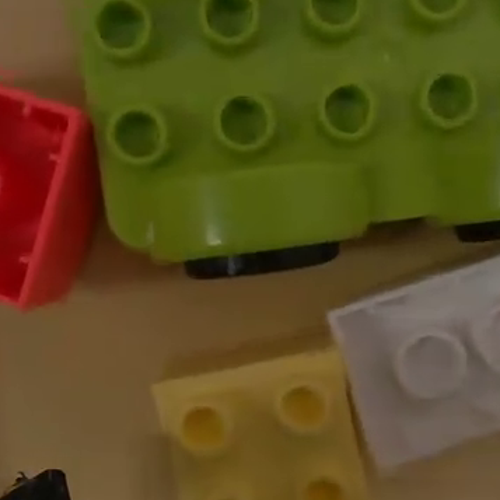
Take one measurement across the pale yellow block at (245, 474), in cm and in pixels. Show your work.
Physical span ≈ 3.1 cm
Endpoints: (178, 488), (358, 451)
Span in pixels = √((358 - 178)² + (488 - 451)²) = 184 px
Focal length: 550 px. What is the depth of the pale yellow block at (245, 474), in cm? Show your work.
Distance = focal length · physical span / span in pixels = 550 · 3.1 / 184 = 9.3 cm
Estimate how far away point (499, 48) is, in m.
0.087
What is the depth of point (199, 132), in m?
0.086
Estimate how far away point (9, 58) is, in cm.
10.3
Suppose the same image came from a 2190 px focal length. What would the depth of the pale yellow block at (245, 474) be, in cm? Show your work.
Distance = focal length · physical span / span in pixels = 2190 · 3.1 / 184 = 36.9 cm
